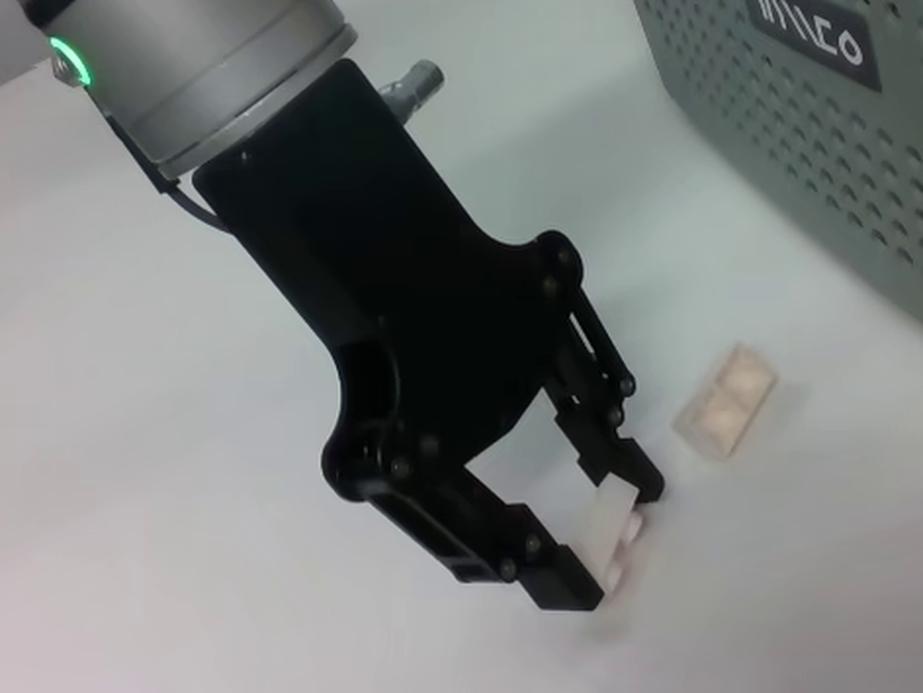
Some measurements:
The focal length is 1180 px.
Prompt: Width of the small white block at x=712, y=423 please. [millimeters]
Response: 16mm.

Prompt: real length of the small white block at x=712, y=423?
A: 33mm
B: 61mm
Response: A: 33mm

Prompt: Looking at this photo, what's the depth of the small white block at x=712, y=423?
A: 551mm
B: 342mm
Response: B: 342mm

